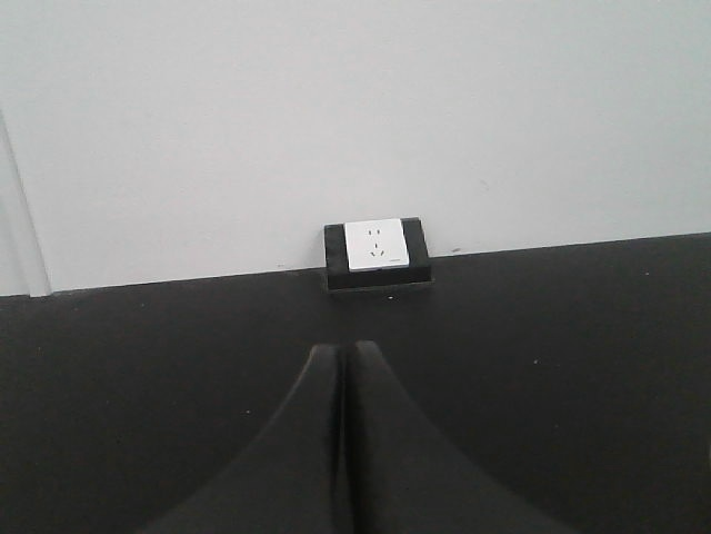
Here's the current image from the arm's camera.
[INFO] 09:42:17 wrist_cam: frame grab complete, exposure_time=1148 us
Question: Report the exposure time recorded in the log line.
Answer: The exposure time recorded is 1148 us.

Question: i need the depth for the point at 90,346
Answer: 0.667 m

Question: which is deeper the point at 411,441 or the socket located at 377,248
Answer: the socket located at 377,248

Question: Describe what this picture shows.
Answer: A white power outlet in a black housing sits at the far edge of a dark surface against a pale wall, with two dark gripper fingers reaching in from the bottom.

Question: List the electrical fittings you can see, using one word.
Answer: Socket

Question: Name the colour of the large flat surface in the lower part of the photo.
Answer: Black

Question: the depth at the point at 486,59?
Answer: 0.752 m

